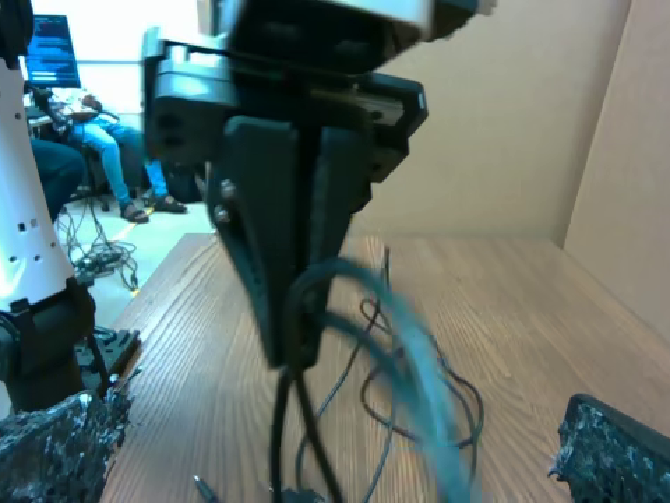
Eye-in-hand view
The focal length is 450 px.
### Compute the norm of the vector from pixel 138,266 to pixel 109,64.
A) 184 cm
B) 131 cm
A)

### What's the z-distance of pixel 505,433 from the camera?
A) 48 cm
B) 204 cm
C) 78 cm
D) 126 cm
A)

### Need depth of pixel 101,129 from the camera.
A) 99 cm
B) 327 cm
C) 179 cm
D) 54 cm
B)

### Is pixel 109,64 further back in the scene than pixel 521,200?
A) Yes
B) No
A)

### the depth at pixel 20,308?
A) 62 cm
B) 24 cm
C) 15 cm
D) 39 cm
D)

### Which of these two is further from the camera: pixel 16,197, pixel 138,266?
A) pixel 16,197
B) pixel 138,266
B)

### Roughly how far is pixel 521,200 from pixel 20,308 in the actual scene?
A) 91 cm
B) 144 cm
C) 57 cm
A)

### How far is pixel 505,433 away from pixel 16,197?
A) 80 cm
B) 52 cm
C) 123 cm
B)

